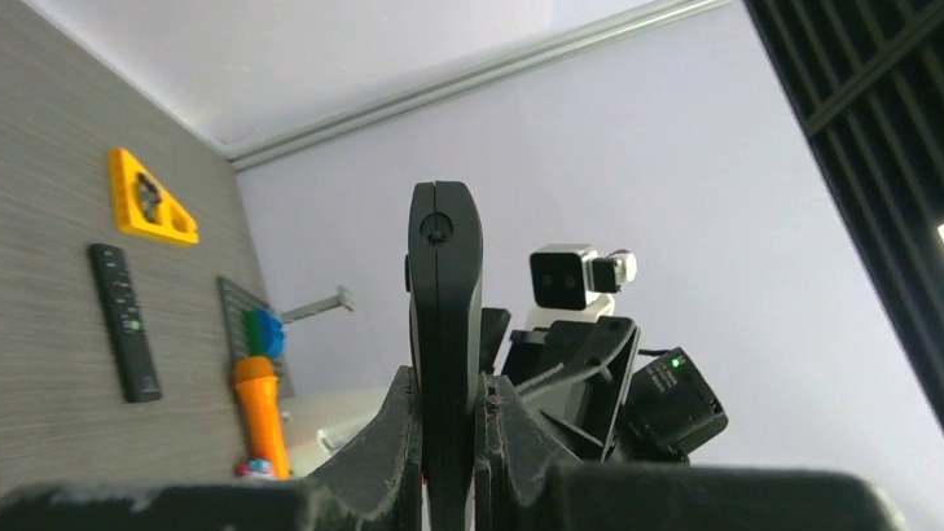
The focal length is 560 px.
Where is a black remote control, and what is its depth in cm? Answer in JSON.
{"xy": [105, 255], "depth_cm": 51.4}
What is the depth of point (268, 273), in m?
0.948
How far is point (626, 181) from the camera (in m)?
0.930
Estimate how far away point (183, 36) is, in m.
0.687
